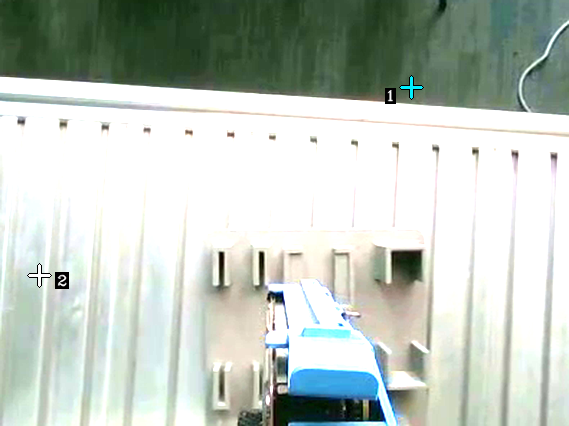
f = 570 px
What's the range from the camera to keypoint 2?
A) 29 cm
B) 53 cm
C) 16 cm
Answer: B
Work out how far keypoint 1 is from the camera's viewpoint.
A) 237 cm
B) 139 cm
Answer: B
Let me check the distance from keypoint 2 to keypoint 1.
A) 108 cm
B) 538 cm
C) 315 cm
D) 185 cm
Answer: A
